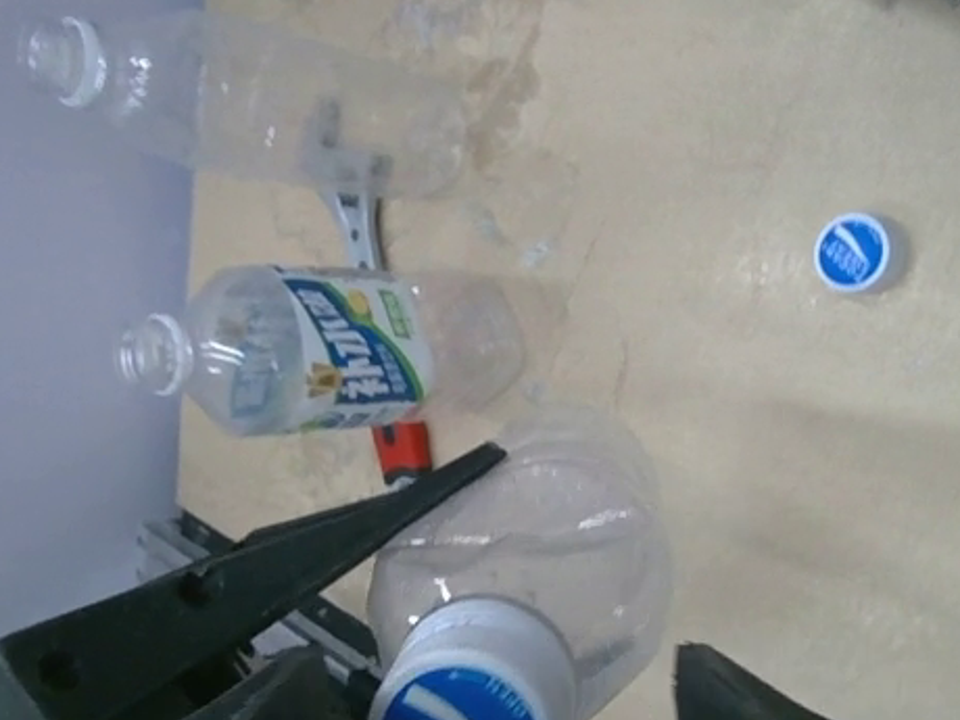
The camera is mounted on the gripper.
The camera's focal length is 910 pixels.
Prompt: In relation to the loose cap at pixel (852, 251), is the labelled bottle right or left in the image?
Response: left

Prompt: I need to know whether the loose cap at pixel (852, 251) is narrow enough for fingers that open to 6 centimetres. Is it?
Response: yep

